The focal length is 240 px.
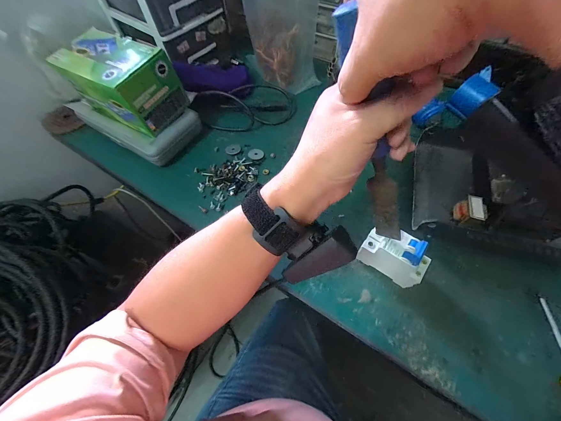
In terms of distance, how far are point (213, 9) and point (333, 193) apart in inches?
22.73

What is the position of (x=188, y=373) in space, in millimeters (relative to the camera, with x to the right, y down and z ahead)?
(-373, 662, 971)

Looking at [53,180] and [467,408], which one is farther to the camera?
[53,180]

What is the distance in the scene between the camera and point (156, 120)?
1.345 feet

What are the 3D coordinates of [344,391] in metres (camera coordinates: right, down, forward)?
(0.241, 0.682, 0.898)

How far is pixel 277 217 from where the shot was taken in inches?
7.39

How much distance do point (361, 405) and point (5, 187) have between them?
129.9 cm

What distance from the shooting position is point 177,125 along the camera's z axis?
435mm

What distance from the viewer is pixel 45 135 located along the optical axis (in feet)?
1.914

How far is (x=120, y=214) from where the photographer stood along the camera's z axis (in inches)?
33.47

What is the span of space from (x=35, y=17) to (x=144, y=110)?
266mm

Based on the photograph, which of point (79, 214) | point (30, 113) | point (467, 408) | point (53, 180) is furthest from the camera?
point (53, 180)

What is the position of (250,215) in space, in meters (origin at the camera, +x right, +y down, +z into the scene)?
(-0.024, 0.004, 0.195)

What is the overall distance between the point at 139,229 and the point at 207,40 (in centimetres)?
77.4

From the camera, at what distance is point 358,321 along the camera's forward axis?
12.07 inches

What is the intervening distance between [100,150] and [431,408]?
1300 millimetres

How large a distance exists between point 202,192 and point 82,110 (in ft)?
0.996

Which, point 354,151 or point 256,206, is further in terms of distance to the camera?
point 256,206

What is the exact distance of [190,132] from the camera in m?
0.456

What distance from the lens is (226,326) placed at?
105.3 cm

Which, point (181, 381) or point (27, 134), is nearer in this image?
point (27, 134)

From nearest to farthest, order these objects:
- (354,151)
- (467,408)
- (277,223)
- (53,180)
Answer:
(354,151)
(277,223)
(467,408)
(53,180)

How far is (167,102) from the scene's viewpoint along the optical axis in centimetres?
41.2
